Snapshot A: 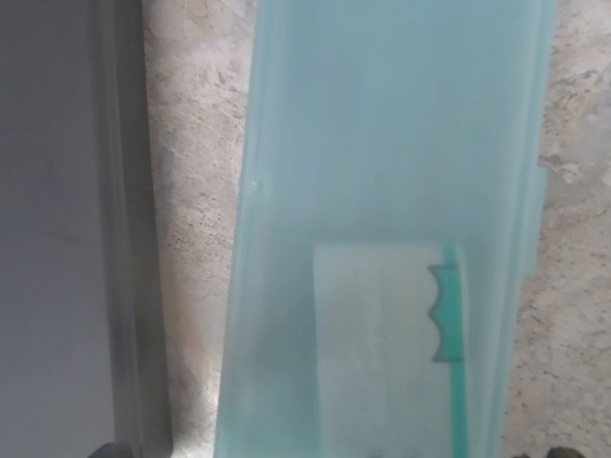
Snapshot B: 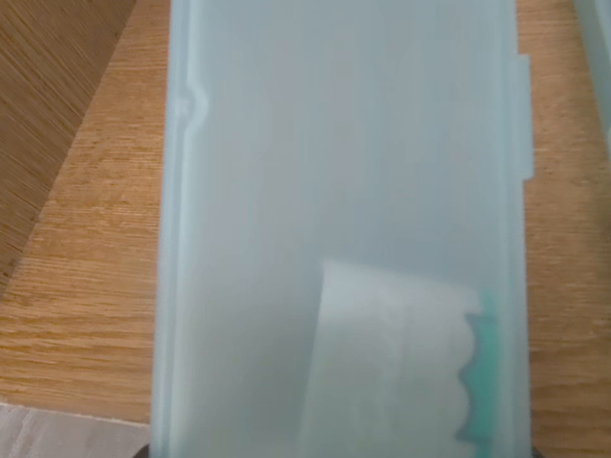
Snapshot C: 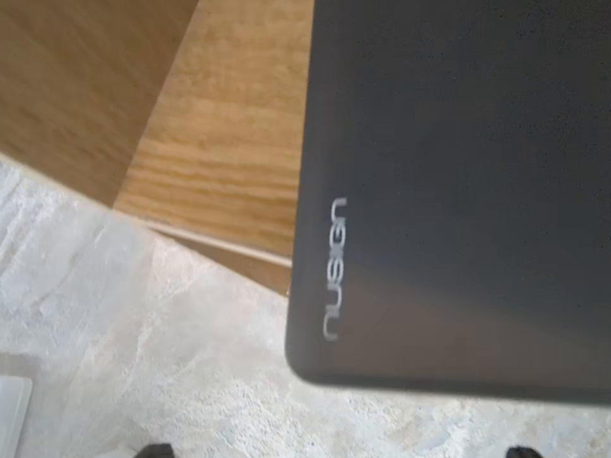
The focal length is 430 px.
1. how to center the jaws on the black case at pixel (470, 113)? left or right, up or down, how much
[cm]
right 2.8 cm and up 6.4 cm
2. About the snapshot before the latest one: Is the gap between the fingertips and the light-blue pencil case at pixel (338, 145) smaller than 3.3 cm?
no
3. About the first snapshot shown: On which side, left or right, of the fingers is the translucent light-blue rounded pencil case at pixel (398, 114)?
right
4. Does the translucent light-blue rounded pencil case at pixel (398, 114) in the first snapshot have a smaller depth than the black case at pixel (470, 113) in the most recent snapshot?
no
